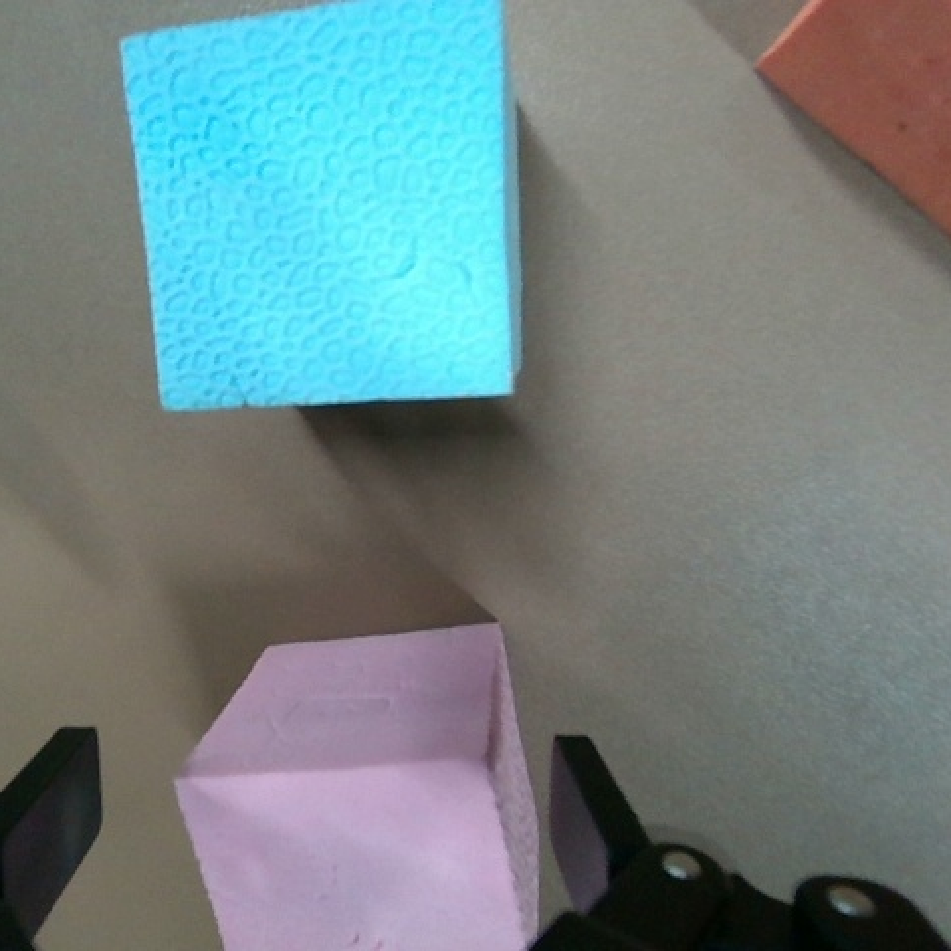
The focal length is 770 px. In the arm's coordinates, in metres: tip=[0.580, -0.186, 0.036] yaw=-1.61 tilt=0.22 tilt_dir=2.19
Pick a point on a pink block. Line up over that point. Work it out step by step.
Pink block: at (357, 803)
Spot straight below the gripper: (326, 774)
Offset right in the picture ≈ 0.011 m
Offset up in the picture ≈ 0.006 m (measured in the arm's xy plane; from this camera angle, the point appears below the landing spot)
Picture right, in the arm's axes = (cos(yaw), sin(yaw)) = (cos(-1.61), sin(-1.61)) = (-0.039, -0.999)
Picture up, in the arm's axes = (-sin(yaw), cos(yaw)) = (0.999, -0.039)
Move = offset right × picture right + offset up × picture up = 0.011 × (-0.039, -0.999) + 0.006 × (0.999, -0.039) = (0.006, -0.011) m
Target = tip + move = (0.580, -0.186) + (0.006, -0.011) = (0.586, -0.197) m
Distance to move = √(0.006² + (-0.011)²) = 0.013 m
Already lined up (within 0.02 m)? 0.013 < 0.02, so yes
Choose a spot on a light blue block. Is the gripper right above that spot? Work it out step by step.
Light blue block: at (325, 167)
Spot straight below the gripper: (326, 774)
Offset right in the picture ≈ 0.008 m
Offset up in the picture ≈ 0.117 m
Picture right, in the arm's axes = (cos(yaw), sin(yaw)) = (cos(-1.61), sin(-1.61)) = (-0.039, -0.999)
Picture up, in the arm's axes = (-sin(yaw), cos(yaw)) = (0.999, -0.039)
Move = offset right × picture right + offset up × picture up = 0.008 × (-0.039, -0.999) + 0.117 × (0.999, -0.039) = (0.117, -0.013) m
Target = tip + move = (0.580, -0.186) + (0.117, -0.013) = (0.697, -0.199) m
Distance to move = √(0.117² + (-0.013)²) = 0.118 m
Lined up (within 0.02 m)? 0.118 ≥ 0.02, so no
